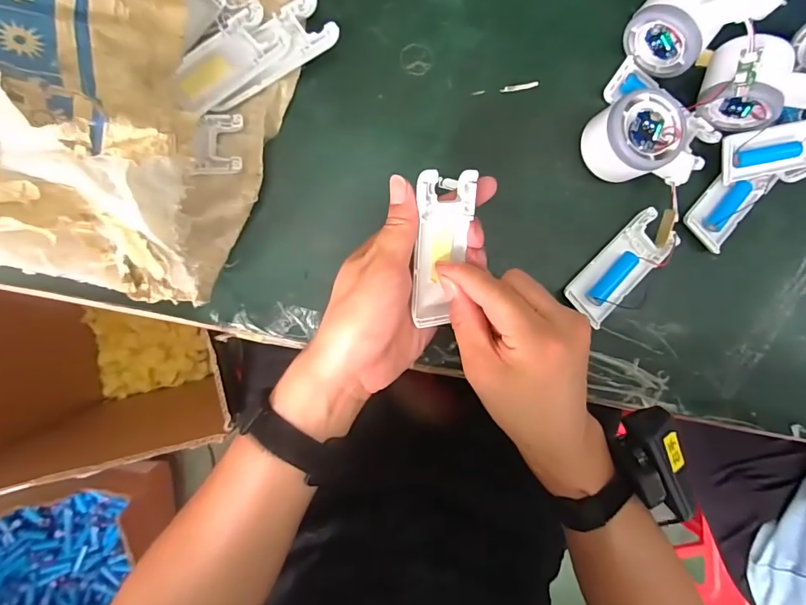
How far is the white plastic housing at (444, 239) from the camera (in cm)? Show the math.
Edge pixels: (436, 169), (429, 327)
Actual size: about 10.4 cm
Size in pixels = sqrt((436 - 429)^2 + (327 - 169)^2) = 158 px
Focal length: about 440 px
Depth = focal length * actual size / size in pixels = 440 * 10.4 / 158 = 29.0 cm
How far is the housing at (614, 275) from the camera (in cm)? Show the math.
Edge pixels: (670, 223), (581, 313)
Actual size: about 10.0 cm
Size in pixels = sqrt((670 - 581)^2 + (313 - 223)^2) = 127 px
Depth = focal length * actual size / size in pixels = 440 * 10.0 / 127 = 34.6 cm
